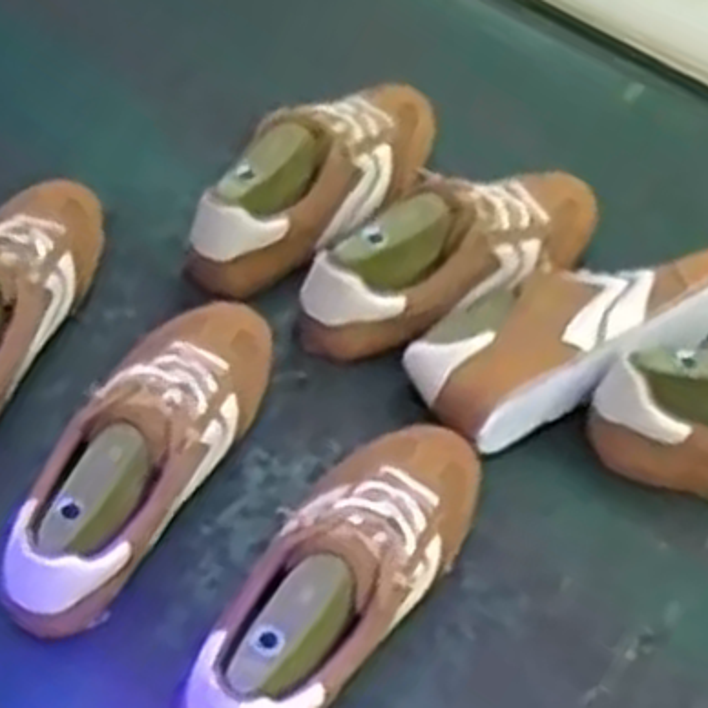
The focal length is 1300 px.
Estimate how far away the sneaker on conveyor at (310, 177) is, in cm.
93.0
